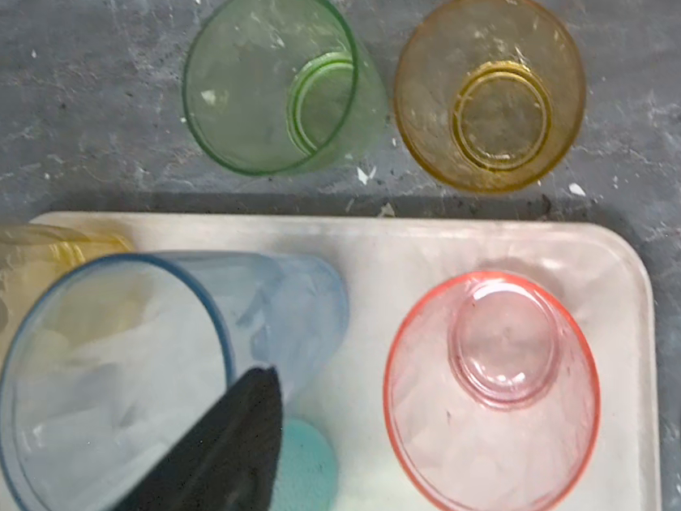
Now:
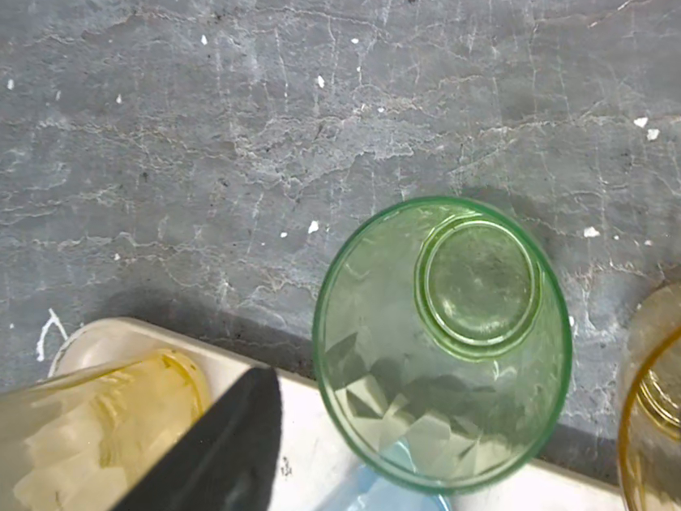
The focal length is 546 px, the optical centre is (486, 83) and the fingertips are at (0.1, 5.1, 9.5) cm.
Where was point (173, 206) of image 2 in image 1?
[90, 123]
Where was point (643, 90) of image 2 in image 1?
out of view
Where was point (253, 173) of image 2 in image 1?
[152, 81]
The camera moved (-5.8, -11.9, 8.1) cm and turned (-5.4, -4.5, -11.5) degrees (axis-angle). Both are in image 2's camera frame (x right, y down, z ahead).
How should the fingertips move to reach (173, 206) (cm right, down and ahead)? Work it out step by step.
Same point in image 1: (90, 123)
Lens distortion: small
With the camera's turn undone = (90, 123) rotated by (5.4, 4.5, 11.5) degrees = (155, -1)
Disparity in y = -1 - 206 = -207 px
Pixels from centre = -1 - 83 = -84 px
Depth = (focal length * move down - pixels from centre * move ahead) / disparity = (546 * (-11.9) - (-84) * 8.1) / (-207) = (-6497.4 - (-680.4)) / (-207) = -5817 / (-207) = 28.1 cm
Right of the camera: about -16.0 cm
Down from the camera: about 5.9 cm
Offset = (right, down, depth) - fingertips = (-16.0, 5.9, 28.1) - (0.1, 5.1, 9.5) = (-16.1, 0.8, 18.6) cm
Would closing now pinch that exact spot? no
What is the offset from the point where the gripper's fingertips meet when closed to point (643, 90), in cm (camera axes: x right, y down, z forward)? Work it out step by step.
Same point in image 1: out of view, so can't triangulate
Depth: about 25.9 cm
Right of the camera = (x - centre x) * depth / focal length = (643 - 486) * 25.9 / 546 = 7.4 cm
Down from the camera = (y - centre y) * depth / focal length = (90 - 83) * 25.9 / 546 = 0.3 cm
Offset = (right, down, depth) - fingertips = (7.4, 0.3, 25.9) - (0.1, 5.1, 9.5) = (7.3, -4.8, 16.4) cm
Would closing now pinch that exact spot? no
